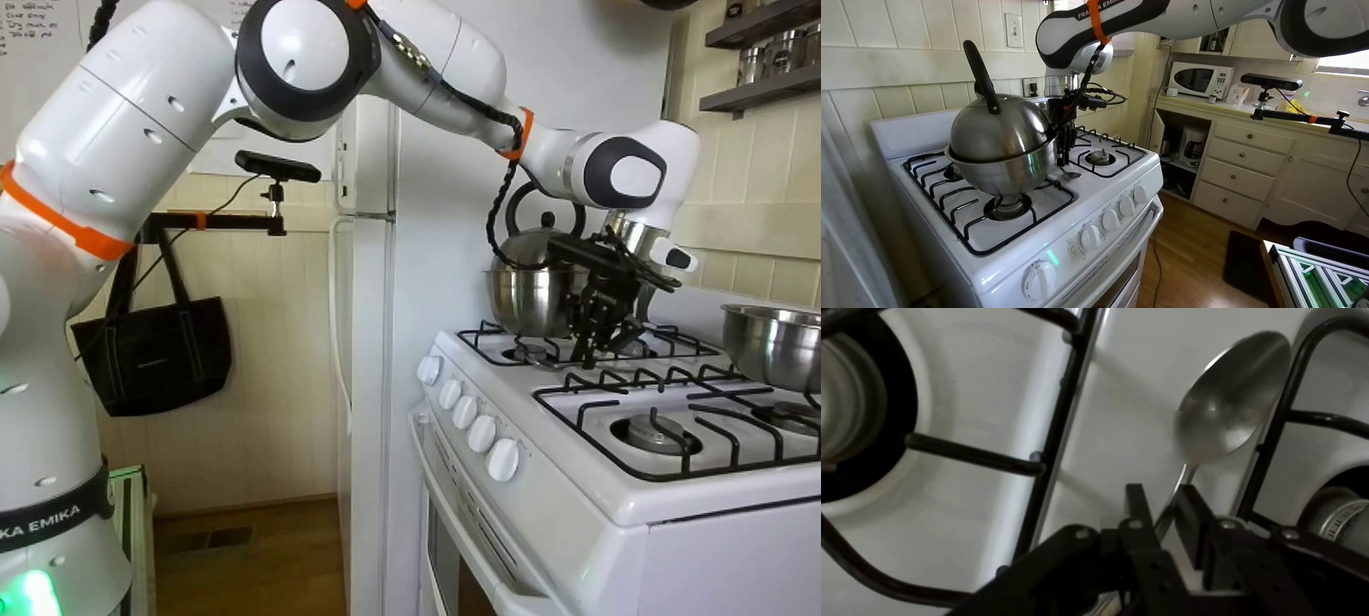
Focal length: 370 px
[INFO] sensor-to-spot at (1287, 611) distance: 8 cm
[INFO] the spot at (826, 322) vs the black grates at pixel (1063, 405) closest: the spot at (826, 322)
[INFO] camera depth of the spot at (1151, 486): 18 cm
